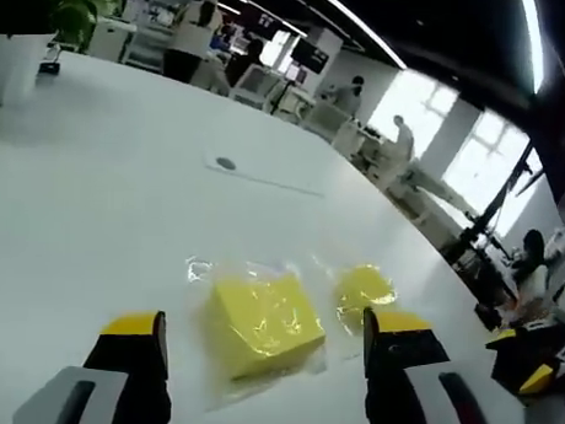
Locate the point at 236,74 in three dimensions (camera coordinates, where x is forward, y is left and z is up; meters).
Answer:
(2.450, 0.476, 1.452)

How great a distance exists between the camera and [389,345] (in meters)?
0.07

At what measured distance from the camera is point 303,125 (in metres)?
3.07

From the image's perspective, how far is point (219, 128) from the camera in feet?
2.03

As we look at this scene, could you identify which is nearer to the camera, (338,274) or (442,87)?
(338,274)

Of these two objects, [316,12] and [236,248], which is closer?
[236,248]

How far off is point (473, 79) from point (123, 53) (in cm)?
531.1

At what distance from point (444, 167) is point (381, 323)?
5305mm

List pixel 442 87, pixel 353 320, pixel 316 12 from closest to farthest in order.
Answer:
pixel 353 320 → pixel 442 87 → pixel 316 12

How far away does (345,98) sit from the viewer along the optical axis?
11.295 ft

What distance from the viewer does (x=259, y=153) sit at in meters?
0.62

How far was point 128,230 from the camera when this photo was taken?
234mm

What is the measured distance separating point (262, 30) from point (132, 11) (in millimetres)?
2925

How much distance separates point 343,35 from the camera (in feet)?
17.99

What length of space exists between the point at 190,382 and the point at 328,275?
247 mm

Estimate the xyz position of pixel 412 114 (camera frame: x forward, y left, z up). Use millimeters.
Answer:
(4838, -2836, 2026)

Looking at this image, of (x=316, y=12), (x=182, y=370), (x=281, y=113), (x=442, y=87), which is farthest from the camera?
(x=316, y=12)

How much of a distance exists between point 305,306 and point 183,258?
0.13m

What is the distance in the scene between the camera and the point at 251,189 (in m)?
0.45

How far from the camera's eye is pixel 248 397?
0.551ft

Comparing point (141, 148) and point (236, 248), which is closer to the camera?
point (236, 248)

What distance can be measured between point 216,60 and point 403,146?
3.42 meters

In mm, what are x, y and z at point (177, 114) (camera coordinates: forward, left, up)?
(555, 250, 230)
